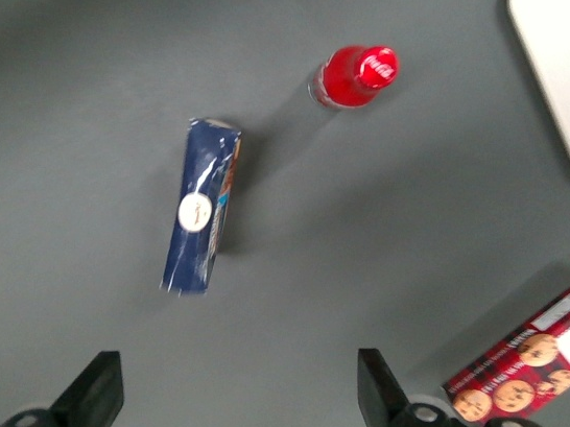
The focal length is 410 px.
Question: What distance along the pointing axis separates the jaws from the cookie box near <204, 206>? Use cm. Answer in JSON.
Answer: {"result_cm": 14.1}

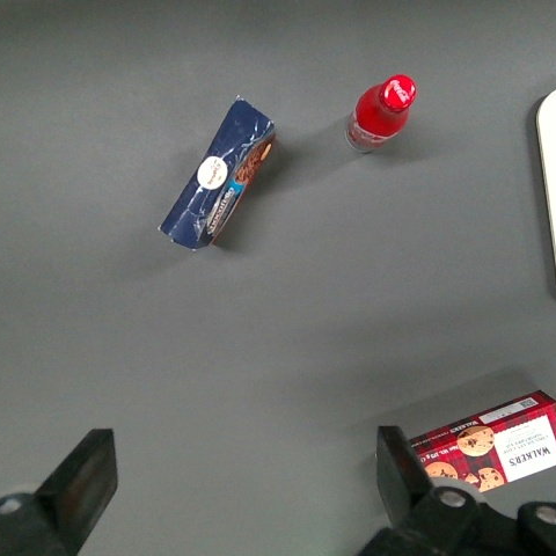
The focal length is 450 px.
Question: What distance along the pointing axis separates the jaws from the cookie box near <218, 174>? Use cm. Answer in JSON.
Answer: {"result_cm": 31.4}

